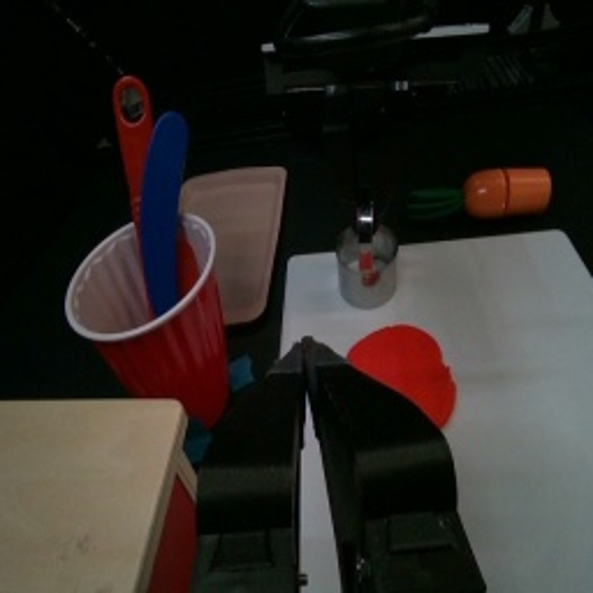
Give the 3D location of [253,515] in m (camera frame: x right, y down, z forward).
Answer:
(-0.009, 0.031, 0.070)

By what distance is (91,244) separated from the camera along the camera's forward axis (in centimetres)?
48.3

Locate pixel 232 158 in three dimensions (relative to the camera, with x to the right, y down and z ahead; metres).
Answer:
(-0.102, -0.164, 0.557)

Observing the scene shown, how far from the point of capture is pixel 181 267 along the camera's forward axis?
10.75 inches

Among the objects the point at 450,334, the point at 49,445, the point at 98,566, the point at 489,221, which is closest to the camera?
the point at 98,566

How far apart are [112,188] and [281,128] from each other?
0.275 m

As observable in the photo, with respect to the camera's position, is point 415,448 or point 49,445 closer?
point 415,448

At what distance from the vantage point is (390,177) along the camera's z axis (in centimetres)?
46.1

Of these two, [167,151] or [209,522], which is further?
[167,151]

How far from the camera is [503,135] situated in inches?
18.72

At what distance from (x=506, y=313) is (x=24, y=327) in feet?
1.638

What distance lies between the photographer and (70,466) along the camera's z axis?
160mm

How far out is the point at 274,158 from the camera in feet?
1.760

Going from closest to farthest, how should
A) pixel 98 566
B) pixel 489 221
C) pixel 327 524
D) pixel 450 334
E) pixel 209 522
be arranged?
pixel 209 522 → pixel 98 566 → pixel 327 524 → pixel 450 334 → pixel 489 221

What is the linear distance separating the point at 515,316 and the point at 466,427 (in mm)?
99

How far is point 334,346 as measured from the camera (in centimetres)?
32.0

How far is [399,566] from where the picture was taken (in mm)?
65

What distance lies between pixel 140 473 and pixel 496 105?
0.574m

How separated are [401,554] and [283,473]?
0.025 meters

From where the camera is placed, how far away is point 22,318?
0.416m

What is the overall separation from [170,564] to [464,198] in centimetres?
36.1

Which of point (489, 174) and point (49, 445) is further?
point (489, 174)

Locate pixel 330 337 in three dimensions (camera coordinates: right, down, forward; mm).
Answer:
(28, 24, 326)
